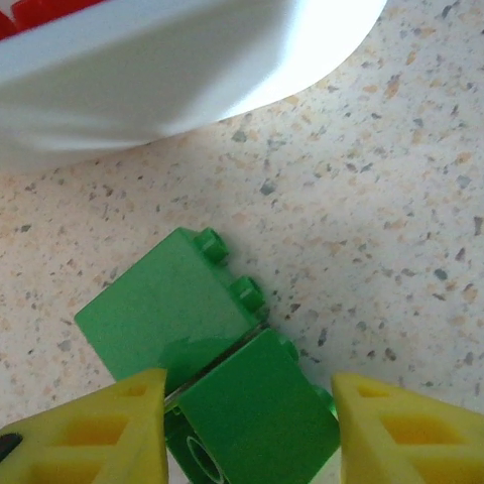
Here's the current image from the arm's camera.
The white container @ [121, 75] to the green brick @ [177, 310], how far?
A) 5.7 cm
B) 3.1 cm
A

How much jaw opening does the green brick @ [177, 310] require?
A) 6.8 cm
B) 2.3 cm
C) 4.0 cm
C

the white container @ [121, 75] or the green brick @ [177, 310] nearer to camera
A) the white container
B) the green brick
A

